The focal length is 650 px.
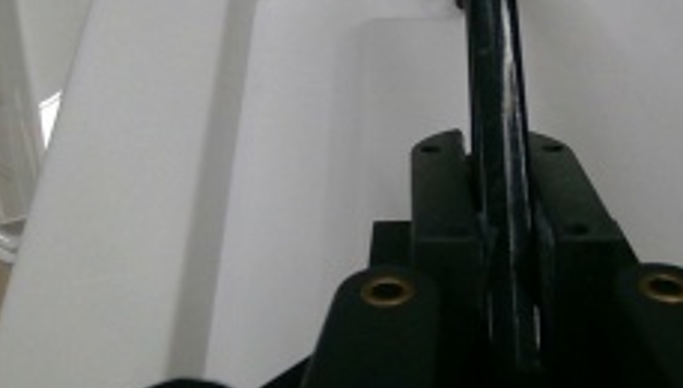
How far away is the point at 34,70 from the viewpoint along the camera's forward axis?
0.406 metres

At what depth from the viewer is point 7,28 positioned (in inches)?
16.12

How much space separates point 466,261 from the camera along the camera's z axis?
77mm

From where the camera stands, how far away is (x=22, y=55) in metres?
0.408
